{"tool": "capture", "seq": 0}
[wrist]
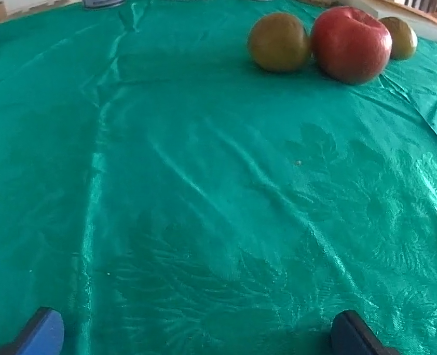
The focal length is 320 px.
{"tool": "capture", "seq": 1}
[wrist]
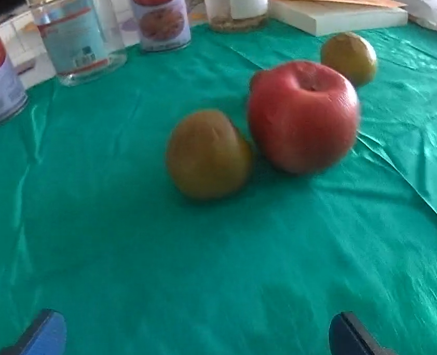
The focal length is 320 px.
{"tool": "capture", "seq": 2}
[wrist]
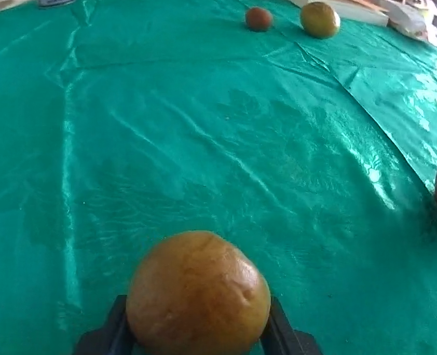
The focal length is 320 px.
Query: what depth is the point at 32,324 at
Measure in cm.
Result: 10.7 centimetres
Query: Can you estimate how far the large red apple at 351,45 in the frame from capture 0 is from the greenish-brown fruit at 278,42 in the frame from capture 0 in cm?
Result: 5.6 centimetres
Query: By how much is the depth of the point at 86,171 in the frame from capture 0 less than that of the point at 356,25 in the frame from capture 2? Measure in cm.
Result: 31.8 centimetres
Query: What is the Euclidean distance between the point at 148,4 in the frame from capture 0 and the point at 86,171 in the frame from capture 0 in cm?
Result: 31.5 centimetres
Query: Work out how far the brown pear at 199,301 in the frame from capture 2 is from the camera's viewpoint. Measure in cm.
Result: 8.5 centimetres
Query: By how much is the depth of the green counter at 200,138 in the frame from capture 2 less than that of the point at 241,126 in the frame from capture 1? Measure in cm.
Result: 3.5 centimetres
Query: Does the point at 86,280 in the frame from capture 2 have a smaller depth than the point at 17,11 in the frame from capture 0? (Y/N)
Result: Y
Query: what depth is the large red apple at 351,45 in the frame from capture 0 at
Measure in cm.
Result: 21.0 centimetres
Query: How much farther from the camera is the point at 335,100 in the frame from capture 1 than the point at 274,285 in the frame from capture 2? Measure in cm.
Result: 2.2 centimetres
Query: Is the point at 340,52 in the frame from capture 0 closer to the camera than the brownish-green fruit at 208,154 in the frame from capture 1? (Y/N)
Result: N
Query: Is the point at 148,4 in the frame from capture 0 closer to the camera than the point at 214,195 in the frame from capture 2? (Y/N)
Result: N
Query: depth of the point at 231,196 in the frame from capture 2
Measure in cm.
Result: 16.9 centimetres
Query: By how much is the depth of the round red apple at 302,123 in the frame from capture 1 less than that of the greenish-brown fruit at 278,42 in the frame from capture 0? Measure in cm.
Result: 5.6 centimetres
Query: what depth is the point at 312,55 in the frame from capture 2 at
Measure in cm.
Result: 32.3 centimetres
